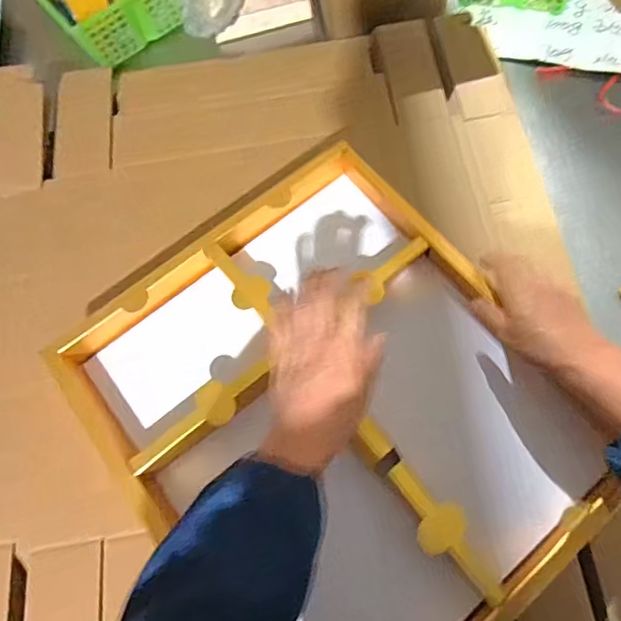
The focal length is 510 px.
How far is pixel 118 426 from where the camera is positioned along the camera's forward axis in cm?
52.3

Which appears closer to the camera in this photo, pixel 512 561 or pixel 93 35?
pixel 512 561

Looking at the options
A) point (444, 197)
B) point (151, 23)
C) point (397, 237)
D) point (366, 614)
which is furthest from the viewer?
point (151, 23)

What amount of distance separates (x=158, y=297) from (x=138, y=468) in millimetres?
169

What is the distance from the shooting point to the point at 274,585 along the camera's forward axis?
13.37 inches

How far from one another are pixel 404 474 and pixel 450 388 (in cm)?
9.8

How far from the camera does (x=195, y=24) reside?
0.819 metres

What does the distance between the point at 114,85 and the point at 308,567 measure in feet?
2.290

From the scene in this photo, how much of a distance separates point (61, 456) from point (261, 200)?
0.370 metres

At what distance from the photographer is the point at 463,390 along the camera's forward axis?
0.490 meters

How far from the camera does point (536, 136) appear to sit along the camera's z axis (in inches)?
29.21

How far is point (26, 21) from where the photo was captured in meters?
0.940

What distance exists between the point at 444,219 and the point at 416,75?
218 millimetres

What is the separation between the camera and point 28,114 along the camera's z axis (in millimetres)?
725

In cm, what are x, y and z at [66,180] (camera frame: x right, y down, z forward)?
(-31.4, -17.1, 70.9)

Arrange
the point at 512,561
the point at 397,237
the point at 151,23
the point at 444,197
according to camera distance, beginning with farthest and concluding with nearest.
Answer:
the point at 151,23
the point at 444,197
the point at 397,237
the point at 512,561

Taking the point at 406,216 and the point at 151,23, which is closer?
the point at 406,216

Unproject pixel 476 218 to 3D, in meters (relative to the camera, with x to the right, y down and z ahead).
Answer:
(0.208, -0.114, 0.608)

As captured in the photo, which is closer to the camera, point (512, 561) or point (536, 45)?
point (512, 561)

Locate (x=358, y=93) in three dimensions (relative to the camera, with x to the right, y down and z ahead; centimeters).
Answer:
(7.0, -30.1, 69.8)

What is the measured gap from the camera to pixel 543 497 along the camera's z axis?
45.1 cm

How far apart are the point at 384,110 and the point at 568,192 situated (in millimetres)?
299

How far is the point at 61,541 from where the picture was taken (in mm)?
584
